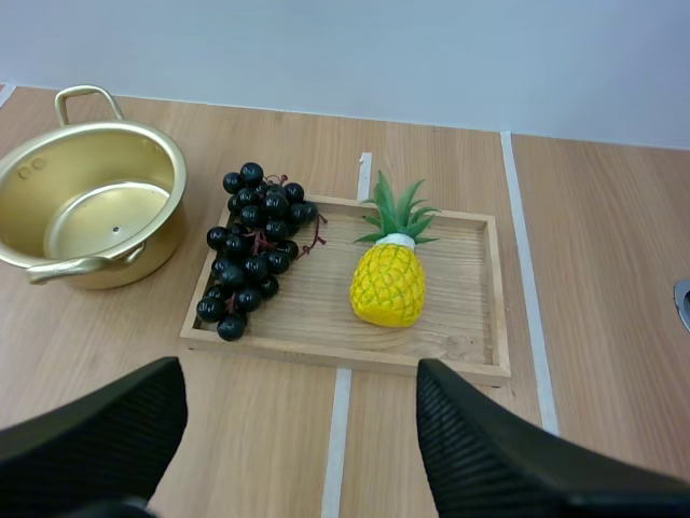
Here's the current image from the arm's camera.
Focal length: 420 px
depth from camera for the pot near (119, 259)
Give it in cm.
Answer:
31.6 cm.
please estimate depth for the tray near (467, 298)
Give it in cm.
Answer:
37.3 cm.
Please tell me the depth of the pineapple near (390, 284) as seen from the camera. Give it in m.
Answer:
0.311 m.
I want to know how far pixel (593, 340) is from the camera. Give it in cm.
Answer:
36.4 cm.
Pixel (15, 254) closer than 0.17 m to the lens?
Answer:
Nope.
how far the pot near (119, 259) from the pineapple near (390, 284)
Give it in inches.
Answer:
8.1 in.
